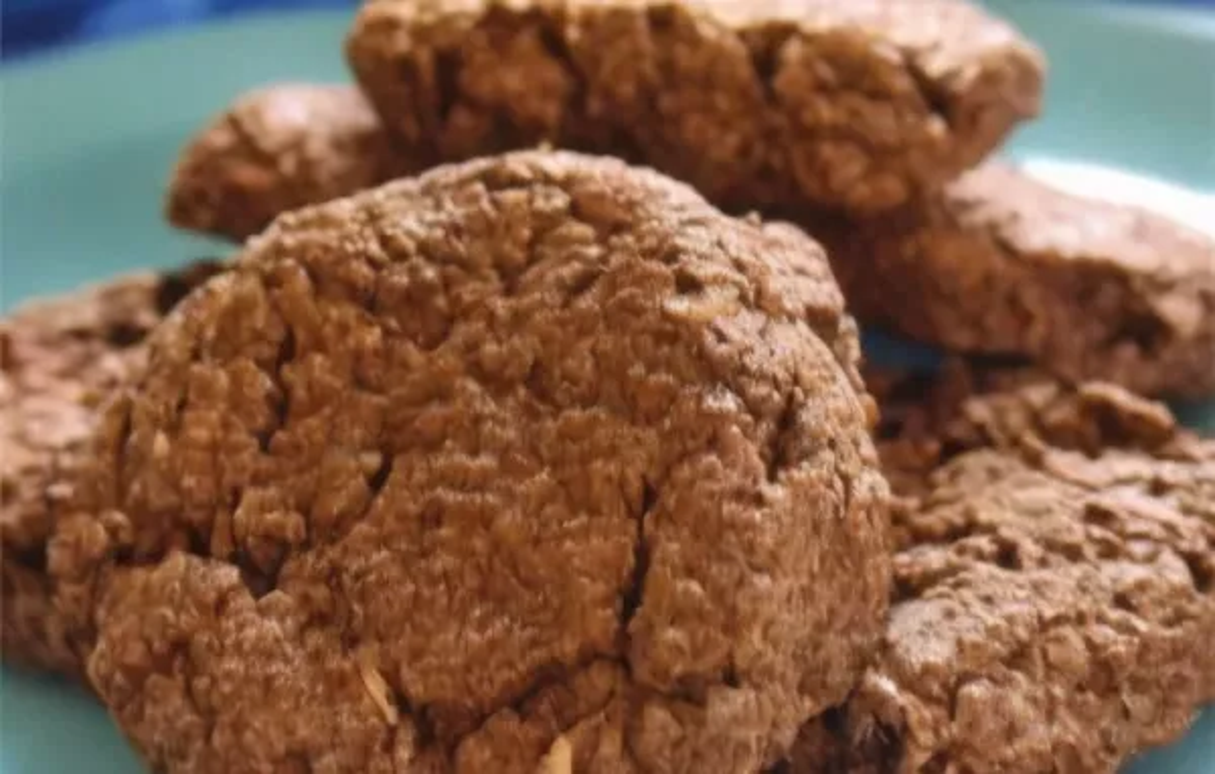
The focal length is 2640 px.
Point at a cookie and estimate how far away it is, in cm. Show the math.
Location: (278, 159)
Opposite edges: (167, 201), (379, 124)
Span in the image = √((379 − 167)² + (201 − 124)²) = 226 px
Real span ≈ 2.3 cm
Distance = focal length × real span ÷ span in the image = 2640 × 2.3 ÷ 226 = 26.9 cm
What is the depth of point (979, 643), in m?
0.218
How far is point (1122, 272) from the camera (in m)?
0.259
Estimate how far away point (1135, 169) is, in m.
0.307
